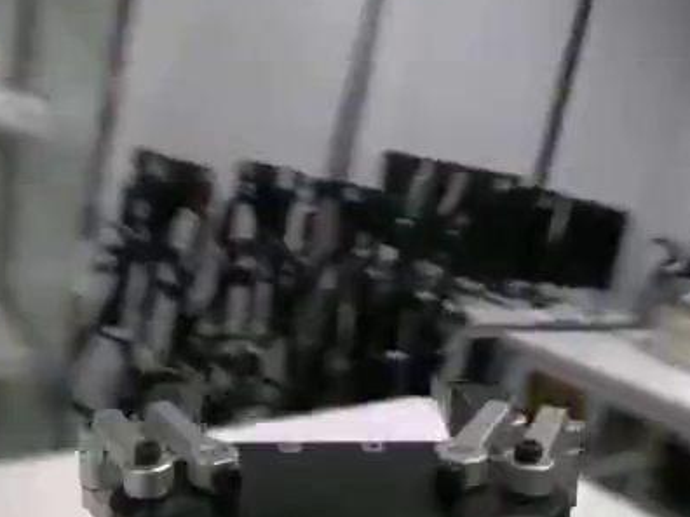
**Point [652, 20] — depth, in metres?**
I'd estimate 3.067 metres.

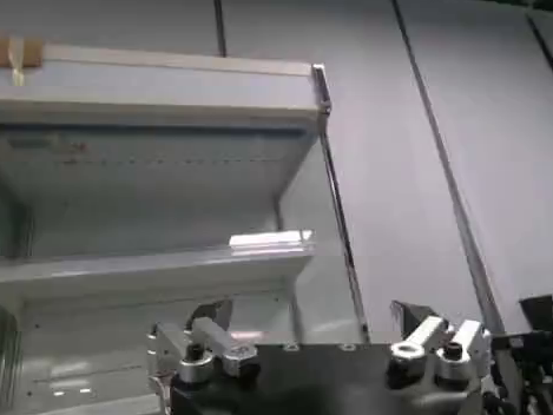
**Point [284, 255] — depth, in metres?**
I'd estimate 1.138 metres.

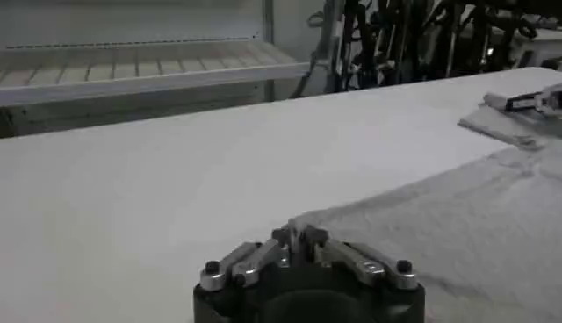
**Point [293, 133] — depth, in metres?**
I'd estimate 0.375 metres.

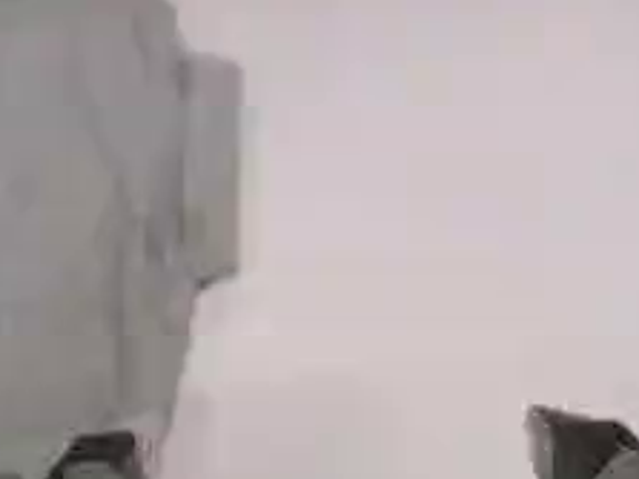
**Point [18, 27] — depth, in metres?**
I'd estimate 0.575 metres.

